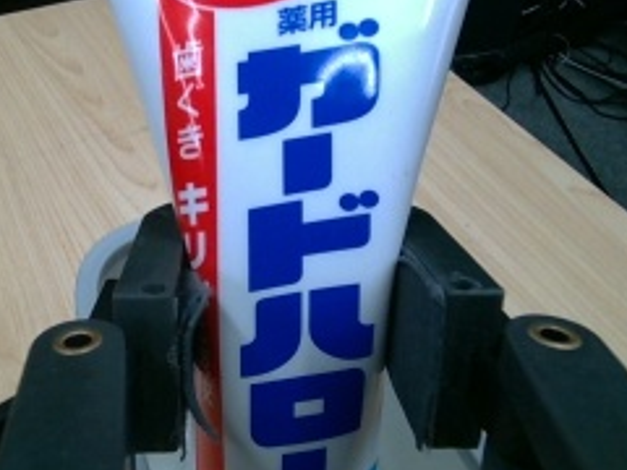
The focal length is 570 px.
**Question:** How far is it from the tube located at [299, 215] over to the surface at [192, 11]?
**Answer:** About 0.029 metres

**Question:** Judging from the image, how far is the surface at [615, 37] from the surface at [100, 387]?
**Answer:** About 2.076 metres

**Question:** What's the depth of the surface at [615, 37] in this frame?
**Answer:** About 1.812 metres

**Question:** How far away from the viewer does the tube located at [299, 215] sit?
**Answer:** About 0.076 metres

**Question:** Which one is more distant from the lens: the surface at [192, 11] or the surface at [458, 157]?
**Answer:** The surface at [458, 157]

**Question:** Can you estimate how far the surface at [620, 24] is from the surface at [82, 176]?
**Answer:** About 1.970 metres

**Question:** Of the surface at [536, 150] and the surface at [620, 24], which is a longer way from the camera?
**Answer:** The surface at [620, 24]

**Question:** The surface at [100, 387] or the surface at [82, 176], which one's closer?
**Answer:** The surface at [100, 387]

